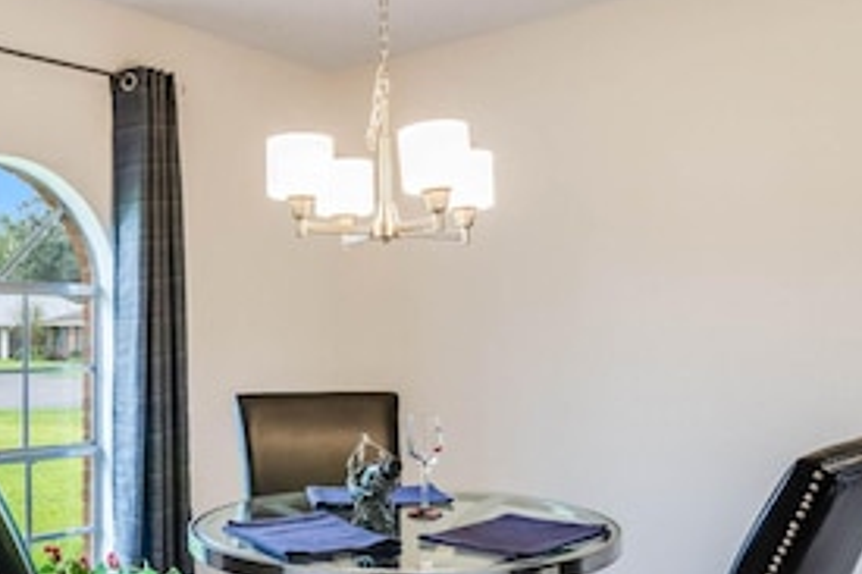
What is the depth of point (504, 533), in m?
2.016
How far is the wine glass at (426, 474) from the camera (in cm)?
234.7
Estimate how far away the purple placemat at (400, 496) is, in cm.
244.5
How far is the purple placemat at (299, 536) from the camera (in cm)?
197.9
